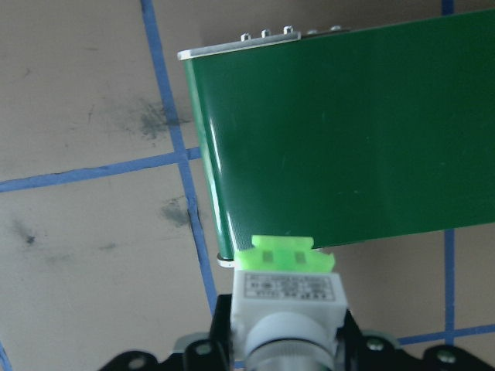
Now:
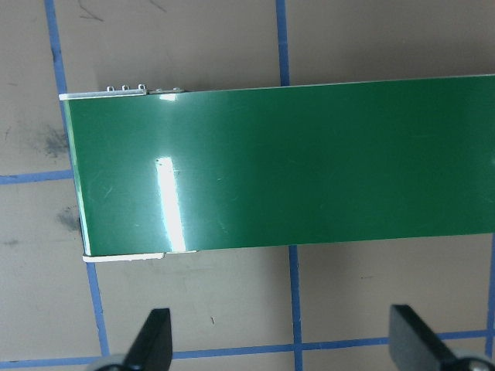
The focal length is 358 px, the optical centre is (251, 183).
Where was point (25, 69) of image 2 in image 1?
[105, 26]
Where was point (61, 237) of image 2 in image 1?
[168, 235]
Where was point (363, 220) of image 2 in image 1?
out of view
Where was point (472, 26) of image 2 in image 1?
out of view
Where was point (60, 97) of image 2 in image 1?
[180, 55]
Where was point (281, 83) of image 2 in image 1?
[443, 10]
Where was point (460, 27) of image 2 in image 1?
out of view
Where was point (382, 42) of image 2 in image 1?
out of view
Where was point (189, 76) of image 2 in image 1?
[320, 16]
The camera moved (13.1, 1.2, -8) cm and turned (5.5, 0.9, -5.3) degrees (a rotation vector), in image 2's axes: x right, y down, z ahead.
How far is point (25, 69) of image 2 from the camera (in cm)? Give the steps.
In image 1: (105, 26)
Lens distortion: small
Corrected for the turn = (105, 26) rotated by (-5.5, -0.9, 5.3) degrees = (117, 52)
Disparity in x = 117 - 25 = 92 px
Pixels from centre = 117 - 251 = -134 px
Depth = (focal length * move right - pixels from centre * move ahead) / disparity = (358 * 13.1 - (-134) * (-8)) / 92 = (4689.8 - 1072) / 92 = 3617.8 / 92 = 39.3 cm
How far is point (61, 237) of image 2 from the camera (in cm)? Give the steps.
In image 1: (168, 235)
Lens distortion: small
Corrected for the turn = (168, 235) rotated by (-5.5, -0.9, 5.3) degrees = (154, 263)
Disparity in x = 154 - 61 = 93 px
Pixels from centre = 154 - 251 = -97 px
Depth = (focal length * move right - pixels from centre * move ahead) / disparity = (358 * 13.1 - (-97) * (-8)) / 93 = (4689.8 - 776) / 93 = 3913.8 / 93 = 42.1 cm
